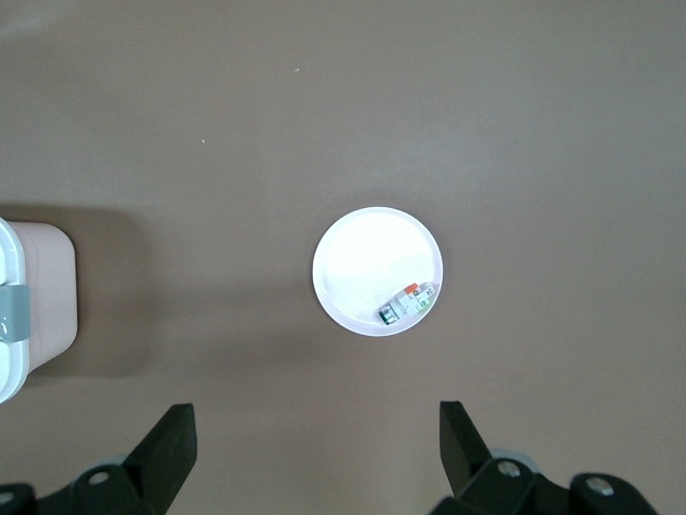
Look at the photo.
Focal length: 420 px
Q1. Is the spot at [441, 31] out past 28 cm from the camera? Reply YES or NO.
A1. YES.

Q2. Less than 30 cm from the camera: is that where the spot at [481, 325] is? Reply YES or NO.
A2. NO.

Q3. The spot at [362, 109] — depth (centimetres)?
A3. Roughly 58.4 cm from the viewpoint.

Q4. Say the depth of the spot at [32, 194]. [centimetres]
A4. About 60.8 cm.

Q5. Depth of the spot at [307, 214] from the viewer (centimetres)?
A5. It's roughly 60.0 cm from the lens.

